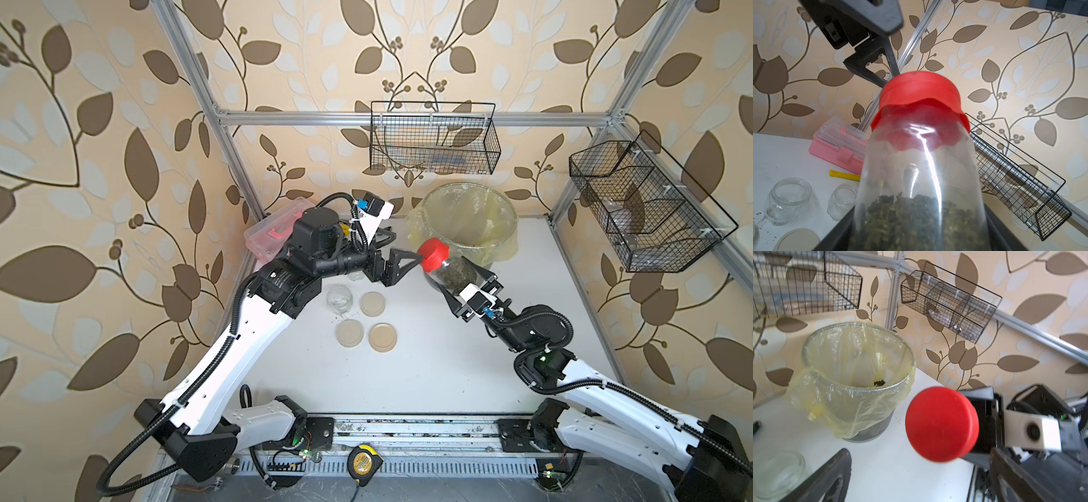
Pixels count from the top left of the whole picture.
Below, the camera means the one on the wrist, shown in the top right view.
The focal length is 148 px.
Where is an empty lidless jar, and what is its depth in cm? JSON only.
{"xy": [787, 201], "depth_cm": 34.5}
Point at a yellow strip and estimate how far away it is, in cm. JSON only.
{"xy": [843, 175], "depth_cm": 59.9}
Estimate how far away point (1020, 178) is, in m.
0.484
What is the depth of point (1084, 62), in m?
0.489
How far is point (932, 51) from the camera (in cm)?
80.5
